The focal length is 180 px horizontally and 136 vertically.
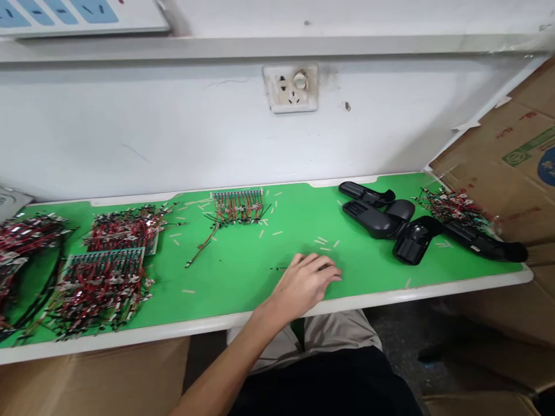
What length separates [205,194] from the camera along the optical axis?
0.51 metres

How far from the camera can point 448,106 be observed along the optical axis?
32.4 cm

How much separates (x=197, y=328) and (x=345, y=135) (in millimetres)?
549

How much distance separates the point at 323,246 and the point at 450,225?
27.9 cm

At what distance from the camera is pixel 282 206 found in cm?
45.7

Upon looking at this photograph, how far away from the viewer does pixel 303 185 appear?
0.49 m

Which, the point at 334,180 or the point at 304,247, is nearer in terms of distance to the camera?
the point at 304,247

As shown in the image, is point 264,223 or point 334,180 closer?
point 264,223

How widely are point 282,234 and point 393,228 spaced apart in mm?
241

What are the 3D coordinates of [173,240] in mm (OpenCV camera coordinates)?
(-217, 92, 436)

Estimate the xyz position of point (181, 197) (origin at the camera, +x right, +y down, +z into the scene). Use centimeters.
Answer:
(-23.8, -3.6, 51.7)

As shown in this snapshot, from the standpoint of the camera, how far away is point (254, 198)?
476 mm

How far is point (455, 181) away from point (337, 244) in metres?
0.39

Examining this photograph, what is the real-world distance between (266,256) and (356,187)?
30.1cm

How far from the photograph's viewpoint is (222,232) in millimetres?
431

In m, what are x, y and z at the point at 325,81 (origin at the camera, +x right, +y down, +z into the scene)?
(0.080, -0.283, 0.294)

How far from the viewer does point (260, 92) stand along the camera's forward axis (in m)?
0.31

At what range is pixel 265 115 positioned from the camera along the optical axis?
350 mm

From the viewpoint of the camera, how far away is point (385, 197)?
40.8 centimetres

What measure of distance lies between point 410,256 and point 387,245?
2.20 inches

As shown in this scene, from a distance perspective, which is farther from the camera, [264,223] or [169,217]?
[169,217]
